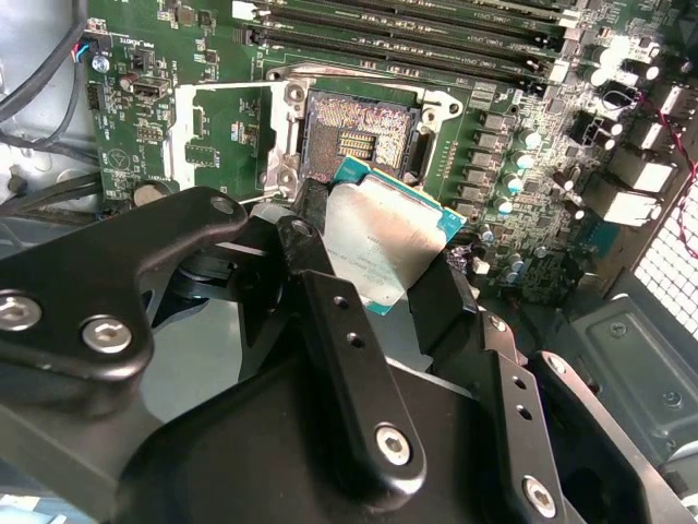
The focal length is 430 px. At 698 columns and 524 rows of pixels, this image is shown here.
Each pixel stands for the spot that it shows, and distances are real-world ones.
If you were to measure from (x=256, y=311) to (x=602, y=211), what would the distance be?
8.23 inches

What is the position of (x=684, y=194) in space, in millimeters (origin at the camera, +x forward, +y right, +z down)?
(213, 168, -32)

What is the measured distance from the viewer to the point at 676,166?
0.714ft

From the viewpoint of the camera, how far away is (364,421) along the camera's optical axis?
0.064 m

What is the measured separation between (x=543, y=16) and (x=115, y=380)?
22.6 centimetres

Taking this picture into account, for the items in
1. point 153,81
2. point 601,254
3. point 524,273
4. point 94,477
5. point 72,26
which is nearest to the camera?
point 94,477

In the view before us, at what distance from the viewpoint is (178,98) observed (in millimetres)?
177

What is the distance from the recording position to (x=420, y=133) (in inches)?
9.26

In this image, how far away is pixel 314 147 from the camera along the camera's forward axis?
237 millimetres

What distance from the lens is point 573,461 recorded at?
95 mm

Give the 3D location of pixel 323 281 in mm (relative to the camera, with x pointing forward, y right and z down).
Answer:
(93, -5, 5)

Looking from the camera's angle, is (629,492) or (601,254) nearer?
(629,492)

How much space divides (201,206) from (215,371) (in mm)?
132

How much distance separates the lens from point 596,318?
9.41 inches

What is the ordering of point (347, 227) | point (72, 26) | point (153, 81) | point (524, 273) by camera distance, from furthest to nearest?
point (524, 273) → point (153, 81) → point (72, 26) → point (347, 227)

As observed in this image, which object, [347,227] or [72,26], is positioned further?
[72,26]

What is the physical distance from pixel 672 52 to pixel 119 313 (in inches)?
10.48

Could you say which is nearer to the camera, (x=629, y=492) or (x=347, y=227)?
(x=629, y=492)

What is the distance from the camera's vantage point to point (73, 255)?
0.240 ft

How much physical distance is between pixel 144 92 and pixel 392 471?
218 mm

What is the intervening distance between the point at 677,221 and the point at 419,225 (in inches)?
6.53

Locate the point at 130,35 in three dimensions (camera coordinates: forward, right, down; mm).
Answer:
(209, -106, -109)

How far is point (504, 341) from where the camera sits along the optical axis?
0.364 ft
